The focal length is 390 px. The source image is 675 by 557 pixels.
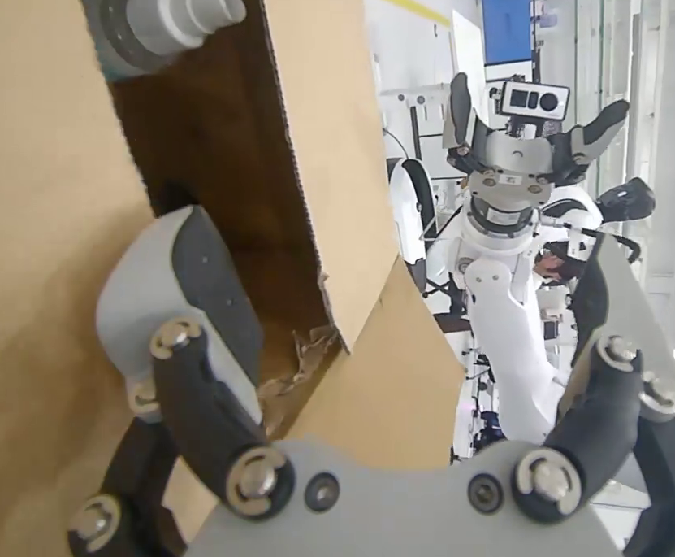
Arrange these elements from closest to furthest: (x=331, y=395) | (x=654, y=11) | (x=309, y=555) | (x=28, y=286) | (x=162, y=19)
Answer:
(x=309, y=555) < (x=28, y=286) < (x=162, y=19) < (x=331, y=395) < (x=654, y=11)

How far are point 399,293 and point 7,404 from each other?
0.221m

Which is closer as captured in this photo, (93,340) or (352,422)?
(93,340)

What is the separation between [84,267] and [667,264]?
8.427m

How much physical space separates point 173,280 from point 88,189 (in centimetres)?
3.3

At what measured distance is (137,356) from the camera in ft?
0.292

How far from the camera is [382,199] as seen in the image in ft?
0.844

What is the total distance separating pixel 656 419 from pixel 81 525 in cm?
10.7

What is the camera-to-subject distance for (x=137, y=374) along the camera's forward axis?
92mm

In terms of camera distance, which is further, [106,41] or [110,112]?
[106,41]

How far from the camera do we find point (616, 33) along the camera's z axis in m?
5.011

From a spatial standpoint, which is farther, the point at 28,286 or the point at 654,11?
the point at 654,11

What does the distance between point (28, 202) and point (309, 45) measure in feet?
0.415

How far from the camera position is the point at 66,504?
0.339 feet

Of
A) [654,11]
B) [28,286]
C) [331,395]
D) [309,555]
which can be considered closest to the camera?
[309,555]

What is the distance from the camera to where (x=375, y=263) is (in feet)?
0.812

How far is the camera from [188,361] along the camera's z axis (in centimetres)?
7.9

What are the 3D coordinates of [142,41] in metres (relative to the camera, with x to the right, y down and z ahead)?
(-0.081, -0.096, 0.157)

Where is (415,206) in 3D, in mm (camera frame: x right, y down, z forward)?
(398, -367, 1941)

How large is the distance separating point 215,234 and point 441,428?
22.3 centimetres

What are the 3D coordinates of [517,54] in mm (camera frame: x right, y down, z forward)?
(2809, -3550, 5362)

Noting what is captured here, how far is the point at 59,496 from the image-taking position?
3.99 inches

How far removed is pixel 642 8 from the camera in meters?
4.598
